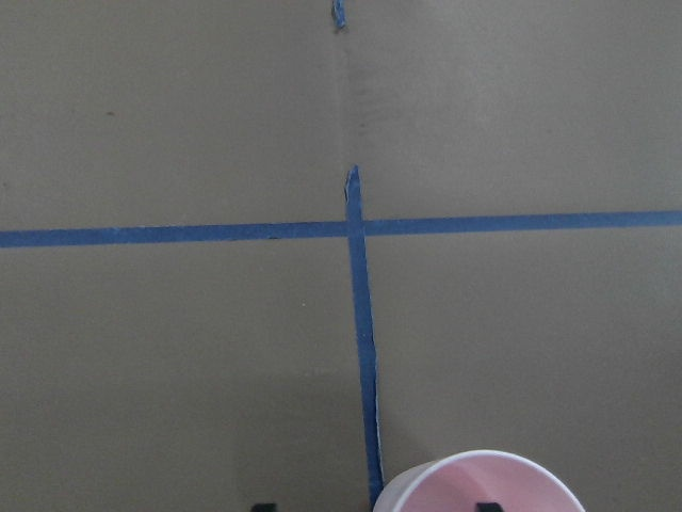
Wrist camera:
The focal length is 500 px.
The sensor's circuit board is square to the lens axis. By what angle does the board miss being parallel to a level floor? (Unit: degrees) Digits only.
19
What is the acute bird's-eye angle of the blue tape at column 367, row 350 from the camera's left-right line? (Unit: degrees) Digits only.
86
